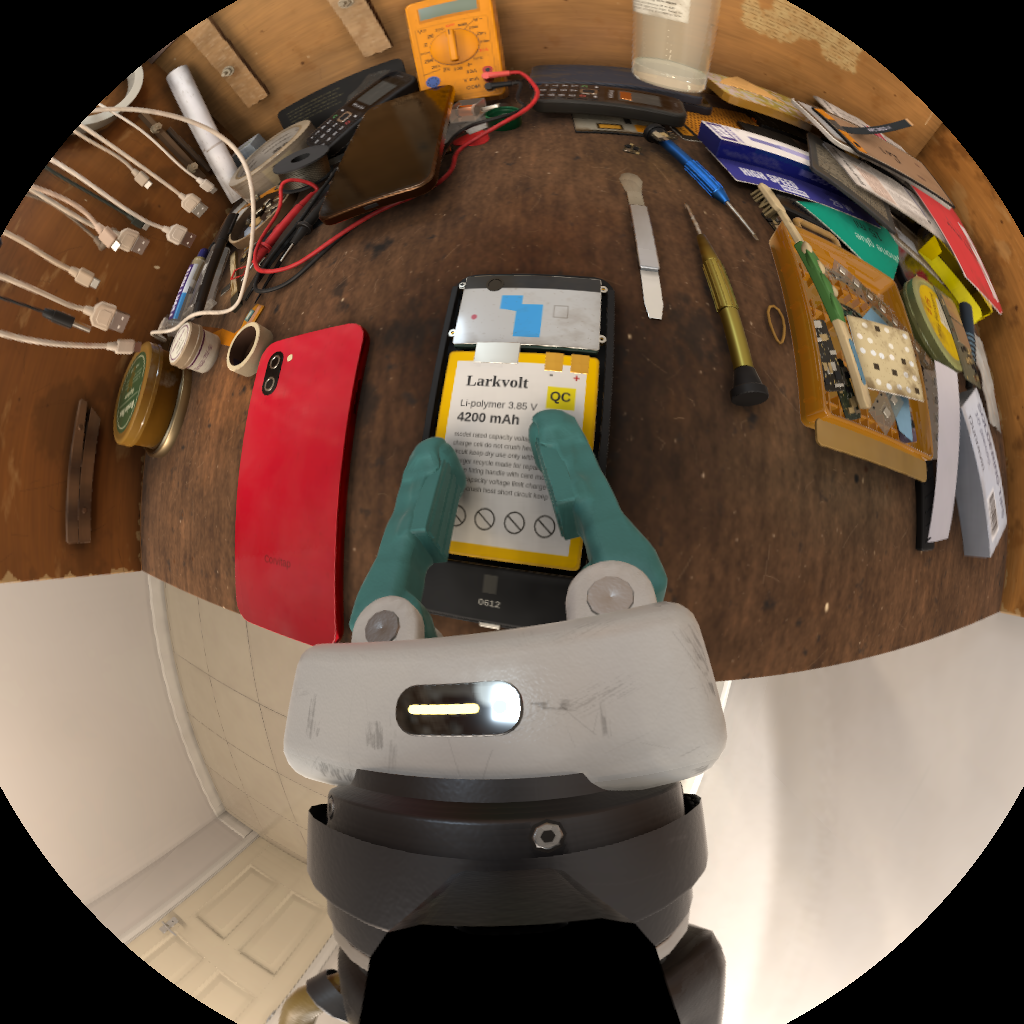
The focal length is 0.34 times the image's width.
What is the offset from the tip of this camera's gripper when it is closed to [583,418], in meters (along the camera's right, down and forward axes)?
(0.032, -0.013, 0.003)

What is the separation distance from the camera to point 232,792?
3.682ft

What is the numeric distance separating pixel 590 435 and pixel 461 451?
4.9 centimetres

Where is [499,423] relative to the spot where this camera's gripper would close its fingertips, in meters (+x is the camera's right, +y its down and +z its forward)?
(0.001, -0.012, 0.008)

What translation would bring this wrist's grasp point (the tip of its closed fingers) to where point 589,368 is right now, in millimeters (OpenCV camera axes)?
(35, -33, 3)

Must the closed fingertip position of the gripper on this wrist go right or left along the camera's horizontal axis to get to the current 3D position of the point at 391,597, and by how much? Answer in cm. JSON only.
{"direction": "left", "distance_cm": 2.3}

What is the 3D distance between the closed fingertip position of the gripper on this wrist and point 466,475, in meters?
0.016

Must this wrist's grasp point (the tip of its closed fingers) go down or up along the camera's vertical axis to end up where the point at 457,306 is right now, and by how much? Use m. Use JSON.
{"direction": "up", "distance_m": 0.071}

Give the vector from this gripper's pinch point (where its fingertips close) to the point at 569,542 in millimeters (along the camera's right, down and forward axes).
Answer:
(26, 32, 3)

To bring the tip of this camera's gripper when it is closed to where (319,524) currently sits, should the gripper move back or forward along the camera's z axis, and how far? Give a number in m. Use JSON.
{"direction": "forward", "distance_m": 0.019}

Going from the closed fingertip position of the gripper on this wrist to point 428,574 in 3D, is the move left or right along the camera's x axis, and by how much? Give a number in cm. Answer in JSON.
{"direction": "left", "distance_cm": 2.7}

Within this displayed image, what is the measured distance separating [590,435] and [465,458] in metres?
0.047

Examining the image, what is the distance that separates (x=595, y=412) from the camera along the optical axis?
12.4 cm

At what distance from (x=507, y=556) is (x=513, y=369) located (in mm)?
72

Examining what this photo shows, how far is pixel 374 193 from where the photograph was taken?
12.7 centimetres

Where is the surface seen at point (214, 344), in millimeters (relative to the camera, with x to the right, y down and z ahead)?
(-208, -117, 162)

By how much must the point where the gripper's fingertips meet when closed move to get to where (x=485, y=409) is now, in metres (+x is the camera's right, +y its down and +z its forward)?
(-0.004, -0.018, 0.009)

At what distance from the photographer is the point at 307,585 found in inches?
5.54

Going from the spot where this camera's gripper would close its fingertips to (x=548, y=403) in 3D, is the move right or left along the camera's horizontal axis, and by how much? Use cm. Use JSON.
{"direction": "right", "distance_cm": 1.9}

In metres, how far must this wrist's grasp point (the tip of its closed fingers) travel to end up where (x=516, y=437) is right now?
0.012
